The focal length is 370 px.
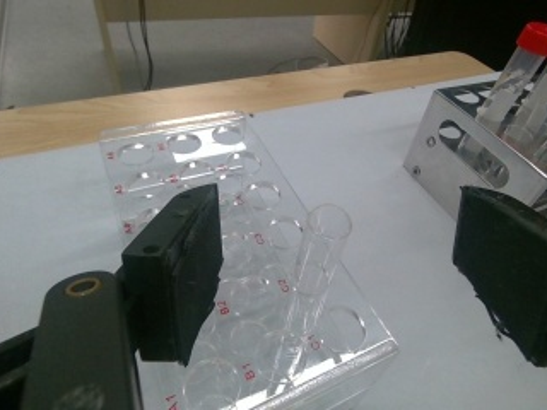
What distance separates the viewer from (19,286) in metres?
0.211

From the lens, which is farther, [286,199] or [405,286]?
[405,286]

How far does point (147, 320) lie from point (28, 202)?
0.752 feet

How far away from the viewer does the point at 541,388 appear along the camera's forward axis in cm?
18.9

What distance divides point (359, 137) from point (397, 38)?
1.643m

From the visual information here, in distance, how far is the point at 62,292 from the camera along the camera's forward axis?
67 mm

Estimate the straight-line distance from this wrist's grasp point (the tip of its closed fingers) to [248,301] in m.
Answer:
0.049

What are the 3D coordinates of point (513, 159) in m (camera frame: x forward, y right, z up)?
(0.217, 0.148, 0.028)

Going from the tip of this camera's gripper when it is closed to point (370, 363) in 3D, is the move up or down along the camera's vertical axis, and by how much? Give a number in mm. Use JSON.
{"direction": "down", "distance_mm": 46}

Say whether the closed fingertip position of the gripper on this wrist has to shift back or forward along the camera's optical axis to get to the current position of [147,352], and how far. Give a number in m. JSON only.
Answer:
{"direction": "back", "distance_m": 0.038}

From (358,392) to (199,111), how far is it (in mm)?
307

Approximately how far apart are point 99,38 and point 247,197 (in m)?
2.174

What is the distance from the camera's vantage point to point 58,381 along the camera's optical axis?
0.153 ft

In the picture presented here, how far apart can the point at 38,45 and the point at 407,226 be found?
2.143m

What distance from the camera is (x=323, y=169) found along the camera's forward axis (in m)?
0.301

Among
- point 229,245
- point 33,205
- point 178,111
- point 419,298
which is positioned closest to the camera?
point 229,245

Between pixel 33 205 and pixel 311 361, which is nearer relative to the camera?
pixel 311 361

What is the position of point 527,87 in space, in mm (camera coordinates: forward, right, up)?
(273, 198, 91)

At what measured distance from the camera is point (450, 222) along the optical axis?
27.0 cm

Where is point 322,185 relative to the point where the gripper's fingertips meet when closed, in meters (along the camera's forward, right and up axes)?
(0.176, 0.020, 0.022)

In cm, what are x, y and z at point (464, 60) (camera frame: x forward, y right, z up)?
(53.3, 28.6, 21.7)

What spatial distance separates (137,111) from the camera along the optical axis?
37.2 centimetres

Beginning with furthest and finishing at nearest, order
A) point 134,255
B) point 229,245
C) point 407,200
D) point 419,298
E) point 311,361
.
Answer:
point 407,200 > point 419,298 > point 229,245 > point 311,361 > point 134,255

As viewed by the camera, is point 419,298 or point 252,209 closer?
point 252,209

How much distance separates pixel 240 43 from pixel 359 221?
202.1cm

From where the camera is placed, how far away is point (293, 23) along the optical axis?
2.358m

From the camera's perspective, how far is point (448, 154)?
26.3 centimetres
